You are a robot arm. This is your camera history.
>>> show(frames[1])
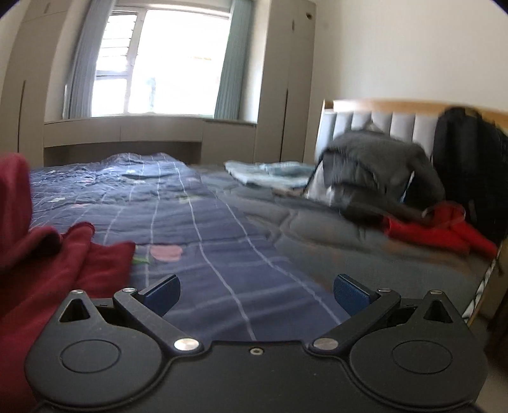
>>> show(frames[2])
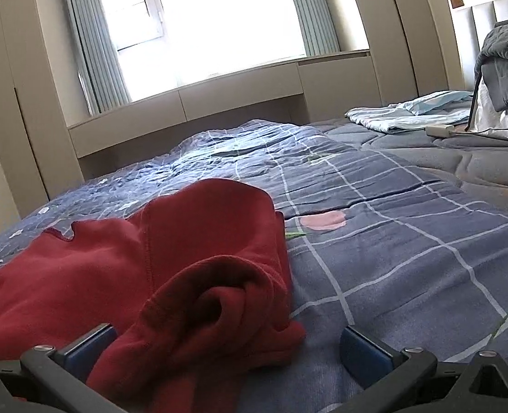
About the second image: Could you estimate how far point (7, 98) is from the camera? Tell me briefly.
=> The scene depth at point (7, 98) is 1637 mm.
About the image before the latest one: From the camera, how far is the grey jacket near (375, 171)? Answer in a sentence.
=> The camera is separated from the grey jacket near (375, 171) by 520 mm.
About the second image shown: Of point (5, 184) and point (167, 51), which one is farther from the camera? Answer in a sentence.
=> Depth comparison of point (167, 51) and point (5, 184): the farther is point (167, 51).
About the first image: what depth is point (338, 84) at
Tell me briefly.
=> Point (338, 84) lies at roughly 1704 mm from the camera.
